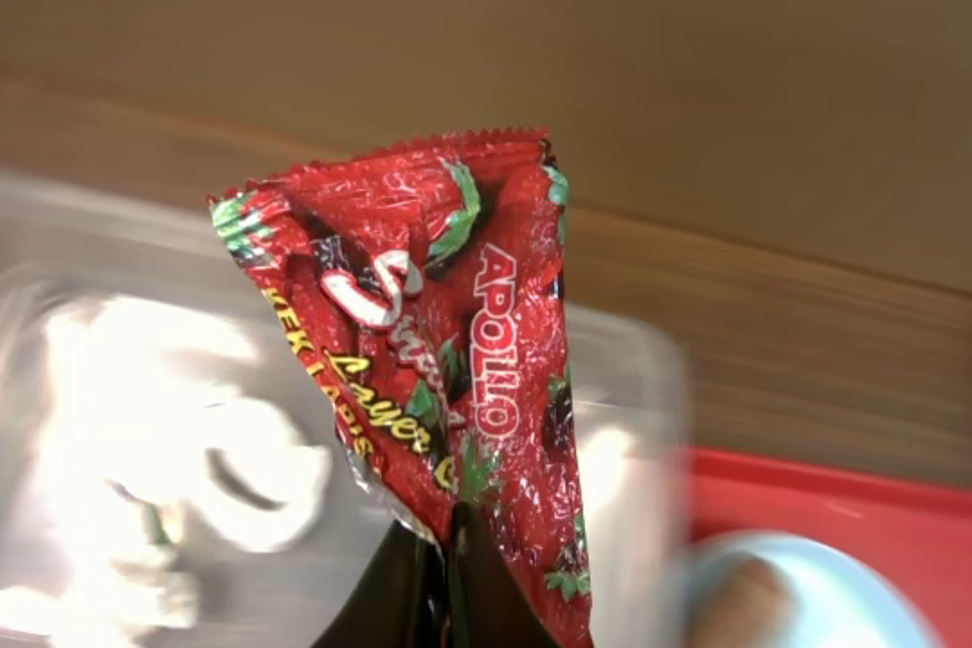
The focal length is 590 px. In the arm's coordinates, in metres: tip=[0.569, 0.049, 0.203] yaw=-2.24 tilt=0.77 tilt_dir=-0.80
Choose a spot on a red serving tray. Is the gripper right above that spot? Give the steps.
Red serving tray: pixel (933, 533)
Where the gripper would land: (388, 517)
Error right in the image ≈ 0.311 m
Error up in the image ≈ -0.008 m
Image right, in the arm's axes = (cos(yaw), sin(yaw)) = (cos(-2.24), sin(-2.24)) = (-0.620, -0.784)
Image up, in the arm's axes = (-sin(yaw), cos(yaw)) = (0.784, -0.620)
Move = error right × image right + error up × image up = 0.311 × (-0.620, -0.784) + (-0.008) × (0.784, -0.620) = (-0.199, -0.239) m
Target = tip + move = (0.569, 0.049) + (-0.199, -0.239) = (0.370, -0.190) m
Length of the move = √((-0.199)² + (-0.239)²) = 0.311 m
Lined up (within 0.02 m)? 0.311 ≥ 0.02, so no
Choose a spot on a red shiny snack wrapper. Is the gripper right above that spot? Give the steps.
Red shiny snack wrapper: pixel (396, 243)
Where the gripper would land: (388, 517)
Error right in the image ≈ -0.009 m
Error up in the image ≈ 0.044 m
Image right, in the arm's axes = (cos(yaw), sin(yaw)) = (cos(-2.24), sin(-2.24)) = (-0.620, -0.784)
Image up, in the arm's axes = (-sin(yaw), cos(yaw)) = (0.784, -0.620)
Move = error right × image right + error up × image up = -0.009 × (-0.620, -0.784) + 0.044 × (0.784, -0.620) = (0.040, -0.020) m
Target = tip + move = (0.569, 0.049) + (0.040, -0.020) = (0.609, 0.029) m
Length of the move = √(0.040² + (-0.020)²) = 0.045 m
Lined up (within 0.02 m)? 0.045 ≥ 0.02, so no
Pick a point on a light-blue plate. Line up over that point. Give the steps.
Light-blue plate: pixel (852, 611)
Where the gripper would land: (388, 517)
Error right in the image ≈ 0.245 m
Error up in the image ≈ -0.046 m
Image right, in the arm's axes = (cos(yaw), sin(yaw)) = (cos(-2.24), sin(-2.24)) = (-0.620, -0.784)
Image up, in the arm's axes = (-sin(yaw), cos(yaw)) = (0.784, -0.620)
Move = error right × image right + error up × image up = 0.245 × (-0.620, -0.784) + (-0.046) × (0.784, -0.620) = (-0.188, -0.164) m
Target = tip + move = (0.569, 0.049) + (-0.188, -0.164) = (0.381, -0.115) m
Length of the move = √((-0.188)² + (-0.164)²) = 0.249 m
Lined up before the move (within 0.02 m)? 0.249 ≥ 0.02, so no
